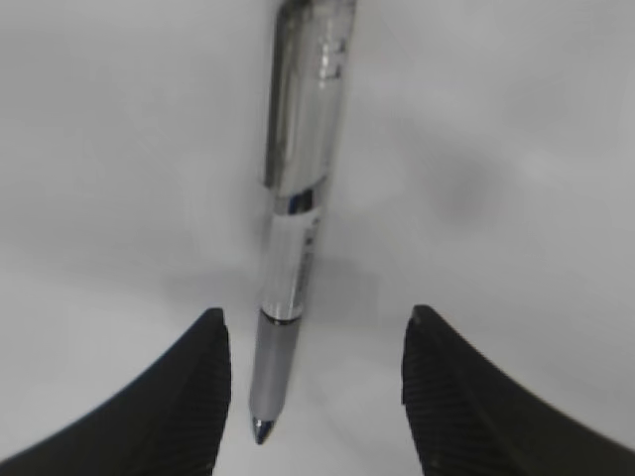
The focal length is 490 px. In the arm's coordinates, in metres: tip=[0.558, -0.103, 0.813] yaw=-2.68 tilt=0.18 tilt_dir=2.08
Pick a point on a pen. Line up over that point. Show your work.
Pen: at (293, 227)
Going straight down, the gripper lands at: (313, 278)
Error right in the picture ~ -0.005 m
Error up in the picture ~ 0.016 m
Picture right, in the arm's axes = (cos(yaw), sin(yaw)) = (cos(-2.68), sin(-2.68)) = (-0.895, -0.445)
Picture up, in the arm's axes = (-sin(yaw), cos(yaw)) = (0.445, -0.895)
Move = error right * picture right + error up * picture up = -0.005 * (-0.895, -0.445) + 0.016 * (0.445, -0.895) = (0.012, -0.012) m
Target = tip + move = (0.558, -0.103) + (0.012, -0.012) = (0.570, -0.115) m
Distance to move = sqrt(0.012**2 + (-0.012)**2) = 0.017 m
Lined up to begin with (within 0.02 m)? 0.017 < 0.02, so yes
